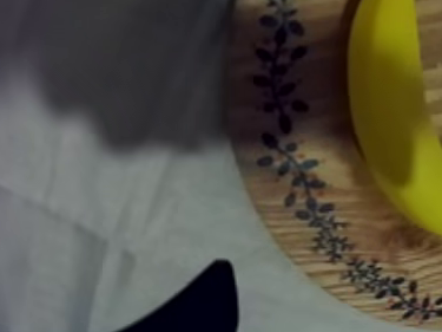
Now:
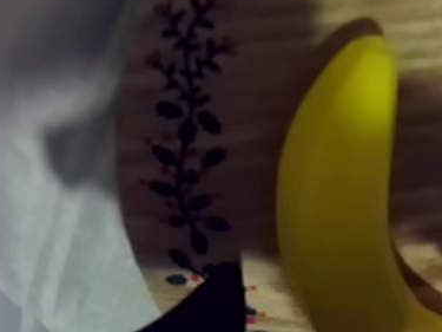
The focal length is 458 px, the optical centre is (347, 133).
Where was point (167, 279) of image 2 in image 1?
[258, 162]
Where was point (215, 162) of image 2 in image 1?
[299, 56]
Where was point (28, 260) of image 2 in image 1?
[121, 186]
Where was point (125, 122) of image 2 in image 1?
[234, 34]
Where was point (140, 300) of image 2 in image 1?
[224, 204]
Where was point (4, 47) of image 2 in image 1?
out of view
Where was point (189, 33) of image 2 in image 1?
out of view
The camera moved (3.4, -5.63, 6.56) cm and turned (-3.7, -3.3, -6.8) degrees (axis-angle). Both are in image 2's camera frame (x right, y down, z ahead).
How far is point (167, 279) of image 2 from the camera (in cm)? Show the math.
Match in image 1: (258, 162)
Lens distortion: too large to triangulate
Estimated depth ~ 14.9 cm
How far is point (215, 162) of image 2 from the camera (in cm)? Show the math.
Match in image 1: (299, 56)
Lens distortion: too large to triangulate
Estimated depth ~ 13.3 cm
